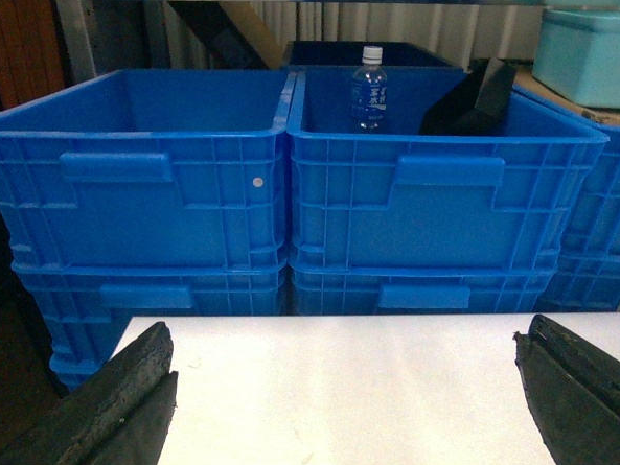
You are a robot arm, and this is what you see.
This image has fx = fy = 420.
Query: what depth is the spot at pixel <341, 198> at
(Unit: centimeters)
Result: 43.4 cm
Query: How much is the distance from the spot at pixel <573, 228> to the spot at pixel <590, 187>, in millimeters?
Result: 53 mm
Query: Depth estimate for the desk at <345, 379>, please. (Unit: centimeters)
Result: 40.6 cm
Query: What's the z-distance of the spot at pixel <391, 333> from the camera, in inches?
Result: 18.1 in
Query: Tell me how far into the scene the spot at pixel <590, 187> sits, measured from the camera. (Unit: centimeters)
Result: 47.3 cm
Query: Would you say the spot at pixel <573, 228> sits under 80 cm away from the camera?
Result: yes
